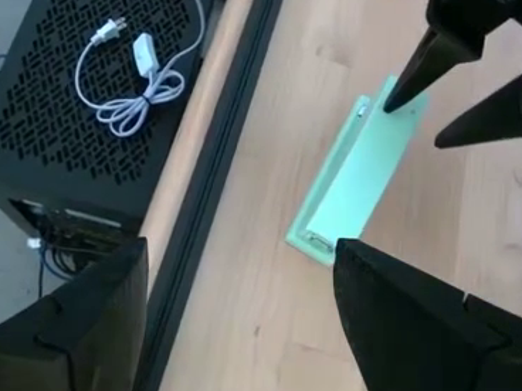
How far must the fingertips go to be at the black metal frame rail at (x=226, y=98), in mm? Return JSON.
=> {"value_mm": 187}
